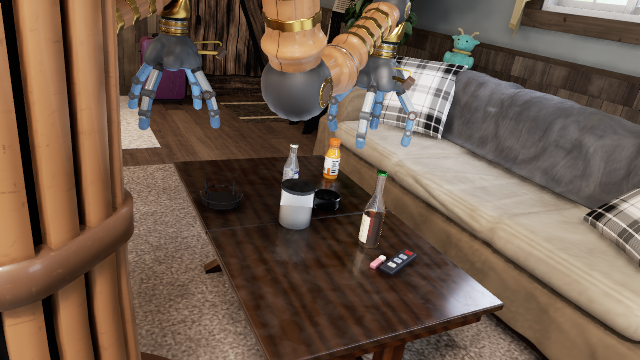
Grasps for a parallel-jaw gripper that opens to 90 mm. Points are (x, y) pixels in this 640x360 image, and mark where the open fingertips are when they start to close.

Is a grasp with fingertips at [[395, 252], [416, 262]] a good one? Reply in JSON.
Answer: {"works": false, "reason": "off_balance"}

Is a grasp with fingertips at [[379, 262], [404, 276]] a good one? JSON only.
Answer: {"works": false, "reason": "blocked"}

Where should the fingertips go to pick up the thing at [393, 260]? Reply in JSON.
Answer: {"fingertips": [[387, 258], [409, 270]]}

